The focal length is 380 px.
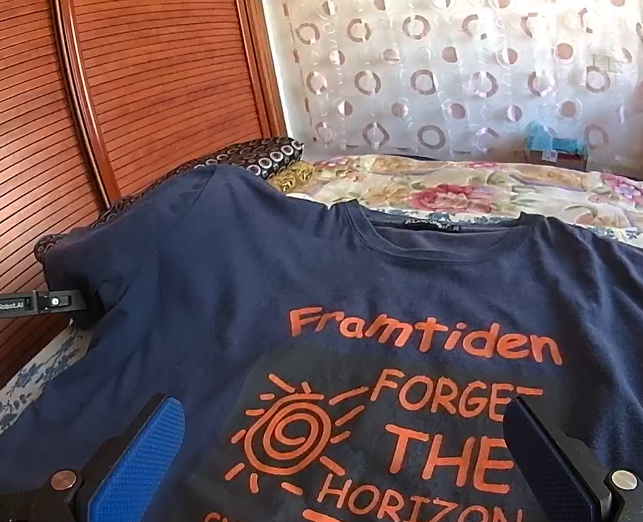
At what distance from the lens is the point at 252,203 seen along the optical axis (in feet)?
1.469

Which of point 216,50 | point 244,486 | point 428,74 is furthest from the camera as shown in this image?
point 428,74

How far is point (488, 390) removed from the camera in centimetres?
21.8

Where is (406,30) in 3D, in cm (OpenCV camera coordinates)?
(42.1, -121.5, 174.2)

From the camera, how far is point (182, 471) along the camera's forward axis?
0.205m

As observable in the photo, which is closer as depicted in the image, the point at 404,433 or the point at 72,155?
the point at 404,433

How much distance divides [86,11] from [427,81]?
5.432 feet

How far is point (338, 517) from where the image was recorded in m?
0.167

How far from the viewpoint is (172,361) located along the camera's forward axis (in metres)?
0.299

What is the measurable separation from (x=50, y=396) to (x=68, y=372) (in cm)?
3.0

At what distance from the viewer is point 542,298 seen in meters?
0.277

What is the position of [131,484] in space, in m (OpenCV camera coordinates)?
(-0.047, 0.052, 0.073)

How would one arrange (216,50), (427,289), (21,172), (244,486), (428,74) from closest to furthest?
(244,486) < (427,289) < (21,172) < (216,50) < (428,74)

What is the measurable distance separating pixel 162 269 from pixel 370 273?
0.205m

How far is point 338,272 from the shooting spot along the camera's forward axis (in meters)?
0.372

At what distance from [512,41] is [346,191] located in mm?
1237

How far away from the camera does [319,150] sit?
2.350 m

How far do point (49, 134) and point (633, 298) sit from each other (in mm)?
1068

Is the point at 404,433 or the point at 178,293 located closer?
the point at 404,433

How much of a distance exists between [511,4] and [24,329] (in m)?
2.245

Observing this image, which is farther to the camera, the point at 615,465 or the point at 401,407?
the point at 401,407

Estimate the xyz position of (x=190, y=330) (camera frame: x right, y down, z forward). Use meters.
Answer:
(-0.118, 0.061, 0.330)

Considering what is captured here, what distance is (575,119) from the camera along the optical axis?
1.560m
